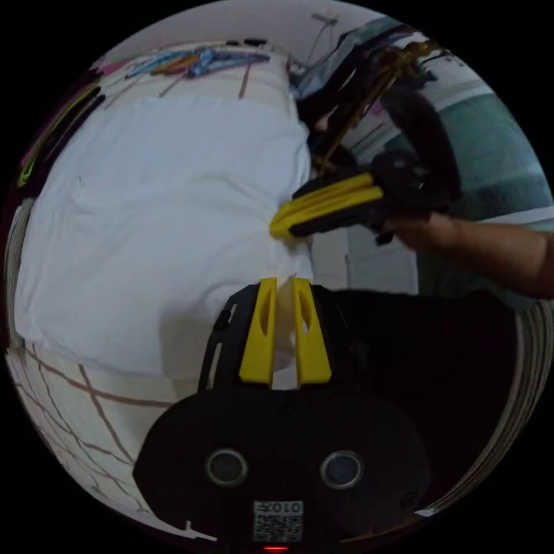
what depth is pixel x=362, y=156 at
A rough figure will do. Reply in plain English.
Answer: The camera is separated from pixel x=362, y=156 by 125 centimetres.
